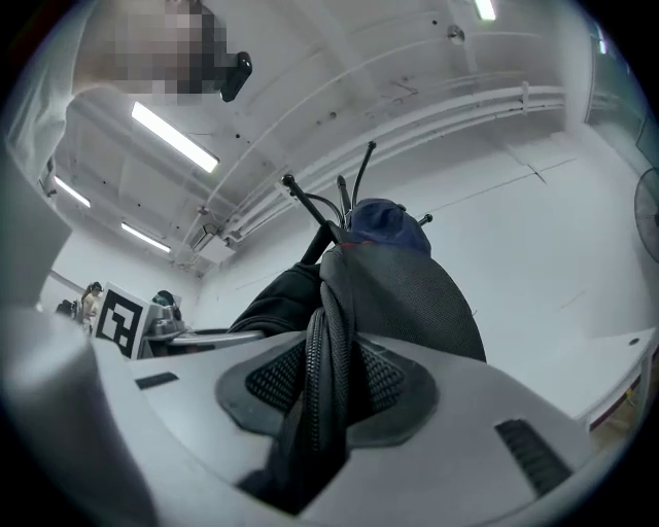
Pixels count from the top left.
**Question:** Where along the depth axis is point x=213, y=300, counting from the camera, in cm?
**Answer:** 291.4 cm

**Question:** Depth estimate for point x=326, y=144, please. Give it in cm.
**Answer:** 202.7 cm

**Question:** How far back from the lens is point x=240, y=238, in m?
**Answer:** 2.338 m

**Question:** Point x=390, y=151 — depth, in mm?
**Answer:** 1246 mm

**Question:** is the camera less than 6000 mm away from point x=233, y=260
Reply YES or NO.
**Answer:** YES

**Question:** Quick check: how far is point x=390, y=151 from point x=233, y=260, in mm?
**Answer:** 3352 mm

